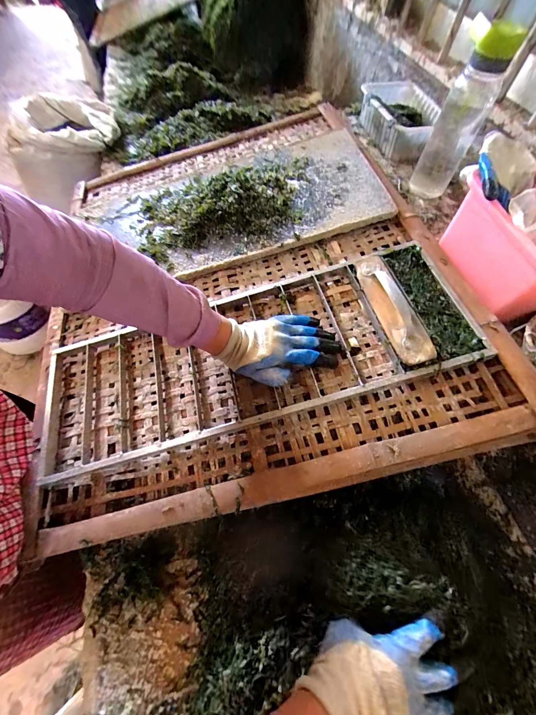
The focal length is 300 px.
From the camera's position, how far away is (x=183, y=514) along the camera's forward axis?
0.423m

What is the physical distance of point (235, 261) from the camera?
2.071ft

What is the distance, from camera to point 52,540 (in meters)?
0.435

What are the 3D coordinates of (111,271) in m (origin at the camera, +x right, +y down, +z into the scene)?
(-0.176, -0.096, 0.341)

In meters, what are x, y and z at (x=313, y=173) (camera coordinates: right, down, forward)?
(0.105, -0.425, 0.704)

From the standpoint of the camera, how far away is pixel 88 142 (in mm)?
1067

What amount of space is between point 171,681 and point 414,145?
1.161m

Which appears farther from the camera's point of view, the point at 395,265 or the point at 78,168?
the point at 78,168

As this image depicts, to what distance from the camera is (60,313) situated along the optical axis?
0.651 m

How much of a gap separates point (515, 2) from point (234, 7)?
1.294 meters

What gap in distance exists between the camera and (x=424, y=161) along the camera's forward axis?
29.51 inches

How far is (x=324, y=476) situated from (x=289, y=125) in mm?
932

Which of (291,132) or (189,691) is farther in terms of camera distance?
(291,132)

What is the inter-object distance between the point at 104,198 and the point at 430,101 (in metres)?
0.939

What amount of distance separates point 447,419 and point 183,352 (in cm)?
43.7

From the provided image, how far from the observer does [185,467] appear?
0.465 m

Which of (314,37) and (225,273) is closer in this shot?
(225,273)

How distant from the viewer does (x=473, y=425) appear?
415 mm

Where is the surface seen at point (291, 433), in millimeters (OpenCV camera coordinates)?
(35, 114, 459)

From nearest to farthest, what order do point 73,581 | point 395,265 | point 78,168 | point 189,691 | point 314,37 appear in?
point 189,691 → point 395,265 → point 73,581 → point 78,168 → point 314,37

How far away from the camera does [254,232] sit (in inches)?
25.57

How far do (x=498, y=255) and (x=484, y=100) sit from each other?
0.290 meters

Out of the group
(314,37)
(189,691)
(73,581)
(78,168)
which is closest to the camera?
(189,691)
